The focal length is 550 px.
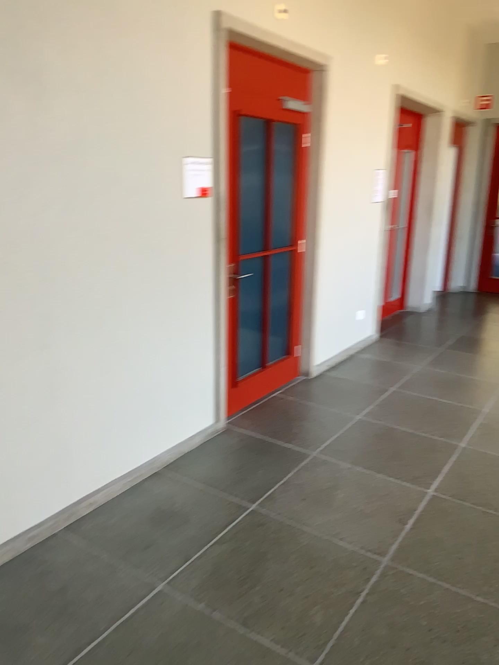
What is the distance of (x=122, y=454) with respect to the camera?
2908 mm

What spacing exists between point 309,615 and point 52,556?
1.12 m

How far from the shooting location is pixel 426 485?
2.99 m

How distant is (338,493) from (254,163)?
212cm

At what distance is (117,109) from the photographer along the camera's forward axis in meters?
2.51

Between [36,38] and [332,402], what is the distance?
2976mm

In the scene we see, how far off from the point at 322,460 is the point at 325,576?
3.31ft

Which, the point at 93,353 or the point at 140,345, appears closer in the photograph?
the point at 93,353

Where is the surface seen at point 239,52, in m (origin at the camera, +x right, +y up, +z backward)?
(-0.06, 1.63, -3.29)

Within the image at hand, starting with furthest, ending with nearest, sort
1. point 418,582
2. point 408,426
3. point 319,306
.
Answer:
point 319,306 > point 408,426 > point 418,582

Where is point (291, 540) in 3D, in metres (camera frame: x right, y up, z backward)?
(0.19, -0.98, -2.52)

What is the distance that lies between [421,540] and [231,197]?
2.16 m

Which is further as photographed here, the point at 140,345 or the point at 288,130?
the point at 288,130

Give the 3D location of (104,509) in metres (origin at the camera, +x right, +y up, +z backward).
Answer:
(-0.71, -0.91, -2.72)

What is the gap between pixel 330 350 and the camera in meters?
4.84

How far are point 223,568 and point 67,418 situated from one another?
3.20 feet

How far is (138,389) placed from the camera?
2.93 m

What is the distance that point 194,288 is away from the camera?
3.21 meters

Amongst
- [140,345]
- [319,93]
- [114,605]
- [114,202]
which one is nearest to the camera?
[114,605]

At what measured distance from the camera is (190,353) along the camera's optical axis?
10.7 feet

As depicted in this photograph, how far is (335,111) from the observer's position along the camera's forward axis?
4223mm

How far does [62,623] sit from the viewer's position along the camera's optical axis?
79.6 inches

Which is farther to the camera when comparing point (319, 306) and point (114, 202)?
point (319, 306)
